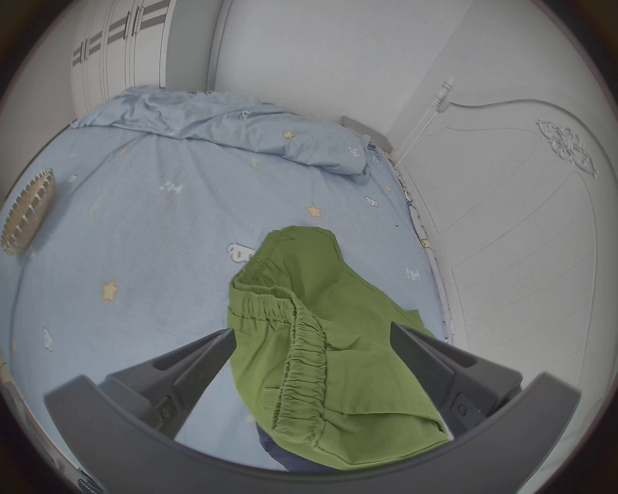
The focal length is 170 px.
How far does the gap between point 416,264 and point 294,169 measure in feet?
1.464

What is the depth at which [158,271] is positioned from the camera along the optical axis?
0.684 feet

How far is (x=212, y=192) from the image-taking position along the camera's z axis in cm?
32.1

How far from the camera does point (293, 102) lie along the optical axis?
1.071 metres

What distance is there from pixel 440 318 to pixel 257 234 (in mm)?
505

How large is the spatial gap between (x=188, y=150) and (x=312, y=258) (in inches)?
18.19

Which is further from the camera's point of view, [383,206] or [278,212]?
[383,206]

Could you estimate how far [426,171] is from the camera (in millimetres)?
605

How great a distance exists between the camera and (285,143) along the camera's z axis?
446 mm

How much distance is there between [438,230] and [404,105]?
119.4 cm

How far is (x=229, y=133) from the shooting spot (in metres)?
0.414

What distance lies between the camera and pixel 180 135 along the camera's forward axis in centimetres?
37.5

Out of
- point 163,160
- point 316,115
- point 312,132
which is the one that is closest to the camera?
point 163,160

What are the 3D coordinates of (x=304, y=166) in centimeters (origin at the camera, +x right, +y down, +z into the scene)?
(-1.2, -25.0, 48.5)

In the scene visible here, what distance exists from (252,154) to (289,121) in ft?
0.642

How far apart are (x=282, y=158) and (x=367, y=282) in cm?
42.4

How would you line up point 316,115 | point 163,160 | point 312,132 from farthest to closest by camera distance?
point 316,115
point 312,132
point 163,160

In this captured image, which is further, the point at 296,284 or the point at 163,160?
the point at 163,160

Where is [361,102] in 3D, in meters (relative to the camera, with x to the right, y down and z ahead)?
(0.414, -1.132, 1.010)

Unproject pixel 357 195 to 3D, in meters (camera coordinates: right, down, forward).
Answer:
(0.153, -0.161, 0.494)

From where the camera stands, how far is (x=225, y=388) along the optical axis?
16.6 centimetres

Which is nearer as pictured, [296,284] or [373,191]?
[296,284]

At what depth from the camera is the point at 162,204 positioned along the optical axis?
0.265 m
